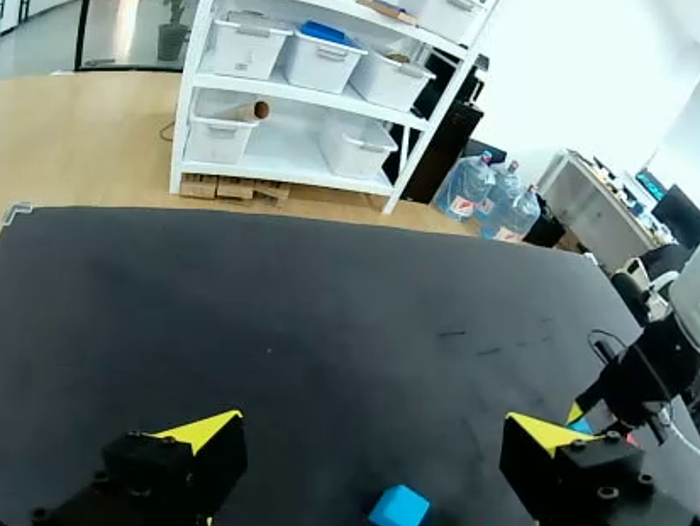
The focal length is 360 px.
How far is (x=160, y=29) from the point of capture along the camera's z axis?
2147 mm

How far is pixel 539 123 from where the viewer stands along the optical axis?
216.0 cm

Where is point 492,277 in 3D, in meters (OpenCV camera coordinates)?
(0.223, 0.021, 0.530)

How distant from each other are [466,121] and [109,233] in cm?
185.0

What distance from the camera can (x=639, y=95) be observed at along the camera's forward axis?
1988mm

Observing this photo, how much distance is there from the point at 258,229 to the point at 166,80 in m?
2.707

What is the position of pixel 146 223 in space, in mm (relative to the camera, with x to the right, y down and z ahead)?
(-230, -48, 355)

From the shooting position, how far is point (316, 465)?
0.811 feet

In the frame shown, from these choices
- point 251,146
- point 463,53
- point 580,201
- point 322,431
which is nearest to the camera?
point 322,431

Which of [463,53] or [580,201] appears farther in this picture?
[580,201]

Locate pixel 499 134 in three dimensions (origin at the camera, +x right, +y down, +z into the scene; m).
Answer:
(1.016, -0.905, 2.212)

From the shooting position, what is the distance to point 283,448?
0.249 meters

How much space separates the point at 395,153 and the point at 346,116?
34.1 cm

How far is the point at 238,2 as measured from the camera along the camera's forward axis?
130.5 centimetres

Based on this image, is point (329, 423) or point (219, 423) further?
point (329, 423)

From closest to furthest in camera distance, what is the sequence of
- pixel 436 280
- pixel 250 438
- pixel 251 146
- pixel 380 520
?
1. pixel 380 520
2. pixel 250 438
3. pixel 436 280
4. pixel 251 146

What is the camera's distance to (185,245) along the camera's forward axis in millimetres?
356

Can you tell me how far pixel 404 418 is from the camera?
0.305 metres

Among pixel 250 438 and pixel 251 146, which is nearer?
pixel 250 438

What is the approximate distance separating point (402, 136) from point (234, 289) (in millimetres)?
1673

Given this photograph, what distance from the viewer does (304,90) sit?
4.268ft

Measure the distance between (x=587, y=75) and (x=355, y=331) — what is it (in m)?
2.697

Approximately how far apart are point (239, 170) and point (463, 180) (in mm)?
1287
